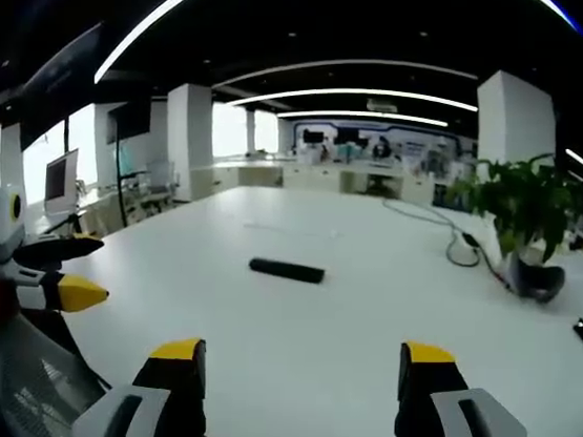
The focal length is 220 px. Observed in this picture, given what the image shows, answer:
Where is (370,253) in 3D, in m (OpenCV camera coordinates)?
(0.184, 0.081, 0.494)

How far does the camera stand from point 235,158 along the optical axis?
181.06 inches

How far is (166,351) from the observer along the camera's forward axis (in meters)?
0.08

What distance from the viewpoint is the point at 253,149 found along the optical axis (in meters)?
5.20

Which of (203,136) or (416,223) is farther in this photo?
(203,136)

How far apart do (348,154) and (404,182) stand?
1.70m

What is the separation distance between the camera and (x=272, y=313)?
311 mm

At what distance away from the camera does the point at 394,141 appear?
463.1 cm

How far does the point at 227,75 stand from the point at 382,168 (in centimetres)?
336.6

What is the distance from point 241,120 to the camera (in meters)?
4.98

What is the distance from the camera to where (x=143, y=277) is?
1.259 feet

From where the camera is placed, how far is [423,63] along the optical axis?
244.8cm

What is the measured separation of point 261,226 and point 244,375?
49.7cm

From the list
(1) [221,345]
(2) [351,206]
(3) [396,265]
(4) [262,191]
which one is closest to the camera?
(1) [221,345]

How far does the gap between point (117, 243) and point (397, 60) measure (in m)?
4.02

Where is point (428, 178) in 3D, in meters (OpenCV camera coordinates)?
(1.680, -0.535, 2.361)

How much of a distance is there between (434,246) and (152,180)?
340.1 cm

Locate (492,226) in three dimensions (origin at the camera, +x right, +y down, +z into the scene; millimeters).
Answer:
(565, 8, 439)

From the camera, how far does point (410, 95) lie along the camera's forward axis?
11.935 ft

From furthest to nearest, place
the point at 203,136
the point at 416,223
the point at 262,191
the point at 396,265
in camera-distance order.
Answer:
1. the point at 203,136
2. the point at 262,191
3. the point at 416,223
4. the point at 396,265

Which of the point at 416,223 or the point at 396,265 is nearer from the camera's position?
the point at 396,265

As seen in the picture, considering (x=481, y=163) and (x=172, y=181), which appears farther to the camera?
(x=172, y=181)

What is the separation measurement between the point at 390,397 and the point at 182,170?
4354 millimetres
